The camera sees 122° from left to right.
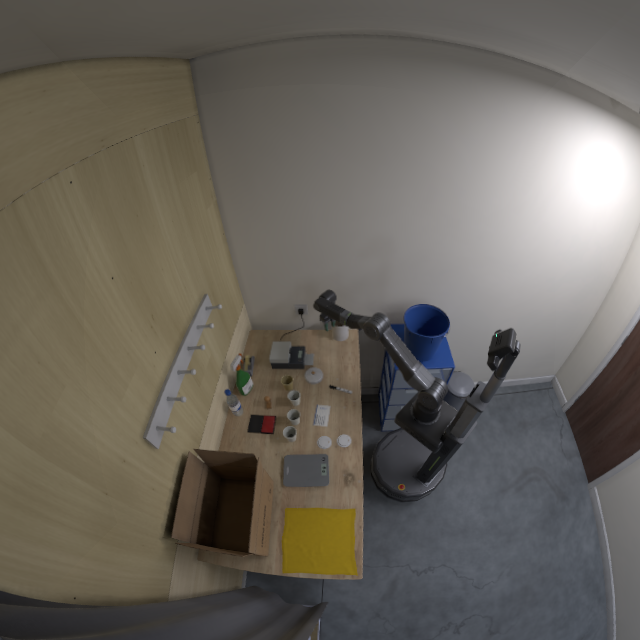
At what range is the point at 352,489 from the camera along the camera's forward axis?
4.099 ft

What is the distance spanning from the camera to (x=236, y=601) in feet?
2.855

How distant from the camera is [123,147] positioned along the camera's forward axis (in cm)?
69.0

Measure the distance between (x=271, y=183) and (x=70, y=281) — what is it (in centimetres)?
108.9

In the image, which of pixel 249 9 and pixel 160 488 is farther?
pixel 160 488

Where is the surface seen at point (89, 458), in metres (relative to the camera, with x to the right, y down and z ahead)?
(-0.614, 0.369, 0.574)

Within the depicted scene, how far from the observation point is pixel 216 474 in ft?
4.129

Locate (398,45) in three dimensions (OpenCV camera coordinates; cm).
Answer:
(33.8, -118.4, 87.9)

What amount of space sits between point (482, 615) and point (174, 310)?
8.833ft

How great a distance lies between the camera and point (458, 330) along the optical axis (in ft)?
6.696

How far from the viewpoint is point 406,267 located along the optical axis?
170.5cm

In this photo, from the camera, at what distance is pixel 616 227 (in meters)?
1.279

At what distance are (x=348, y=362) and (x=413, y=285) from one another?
623mm

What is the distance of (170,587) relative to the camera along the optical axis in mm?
744

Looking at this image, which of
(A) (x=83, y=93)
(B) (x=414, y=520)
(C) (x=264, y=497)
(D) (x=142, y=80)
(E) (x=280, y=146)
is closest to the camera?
(A) (x=83, y=93)

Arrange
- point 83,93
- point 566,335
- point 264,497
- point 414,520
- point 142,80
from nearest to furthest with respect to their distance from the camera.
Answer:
point 83,93, point 142,80, point 264,497, point 414,520, point 566,335

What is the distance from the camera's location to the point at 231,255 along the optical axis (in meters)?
1.707

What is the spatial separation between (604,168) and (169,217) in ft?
7.699

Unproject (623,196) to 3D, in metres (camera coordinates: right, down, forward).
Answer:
(1.995, -0.812, 1.120)

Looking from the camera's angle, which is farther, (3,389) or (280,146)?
(280,146)

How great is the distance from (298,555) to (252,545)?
1.088ft

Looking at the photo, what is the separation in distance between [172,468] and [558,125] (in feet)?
7.957

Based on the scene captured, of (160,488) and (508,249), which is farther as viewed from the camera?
(508,249)
